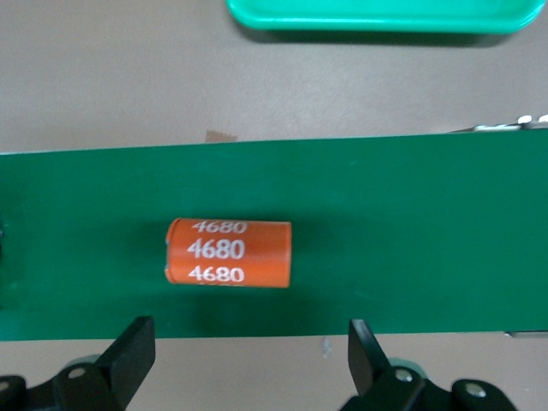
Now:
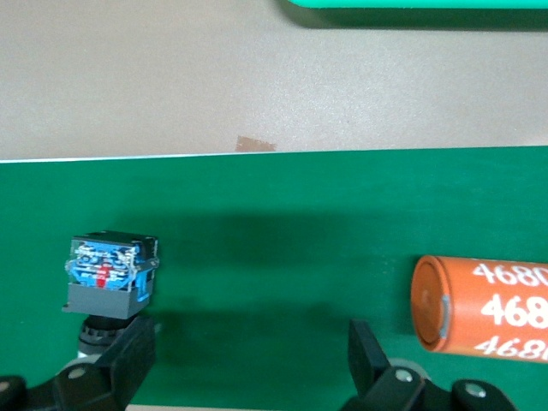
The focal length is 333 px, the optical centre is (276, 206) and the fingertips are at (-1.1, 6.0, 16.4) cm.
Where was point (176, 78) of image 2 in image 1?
[155, 83]
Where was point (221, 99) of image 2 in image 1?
[192, 101]
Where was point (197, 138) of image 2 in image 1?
[173, 132]
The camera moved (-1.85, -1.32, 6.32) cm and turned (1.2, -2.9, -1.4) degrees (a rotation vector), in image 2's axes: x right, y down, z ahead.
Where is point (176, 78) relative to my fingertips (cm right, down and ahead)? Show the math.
Same point in image 1: (155, 83)
Lens distortion: small
Without the rotation = (155, 83) rotated by (-1.2, 2.9, 1.4) degrees = (177, 90)
Shift in y = 90 − 78 = 12 px
Pixels from centre = 90 − 206 = -116 px
Depth = (focal length × move down − pixels from centre × move ahead) / shift = (333 × (-1.32) − (-116) × 6.32) / 12 = (-439.56 − (-733.12)) / 12 = 293.56 / 12 = 24.5 cm
Right of the camera = (x − centre x) × depth / focal length = (176 − 276) × 24.5 / 333 = -7.4 cm
Down from the camera = (y − centre y) × depth / focal length = (78 − 206) × 24.5 / 333 = -9.4 cm
Offset = (right, down, depth) − fingertips = (-7.4, -9.4, 24.5) − (-1.1, 6.0, 16.4) = (-6.3, -15.4, 8.1) cm
Between the fingers? no
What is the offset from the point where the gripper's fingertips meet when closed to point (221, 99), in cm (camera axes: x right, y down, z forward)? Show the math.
Same point in image 1: (192, 101)
Lens distortion: small
Without the rotation = (192, 101) rotated by (-1.2, 2.9, 1.4) degrees = (213, 108)
Shift in y = 108 − 99 = 9 px, too small to triangulate
Depth by eye ≈ 24.3 cm
Right of the camera = (x − centre x) × depth / focal length = (221 − 276) × 24.3 / 333 = -4.0 cm
Down from the camera = (y − centre y) × depth / focal length = (99 − 206) × 24.3 / 333 = -7.8 cm
Offset = (right, down, depth) − fingertips = (-4.0, -7.8, 24.3) − (-1.1, 6.0, 16.4) = (-2.9, -13.8, 7.9) cm
Between the fingers? no
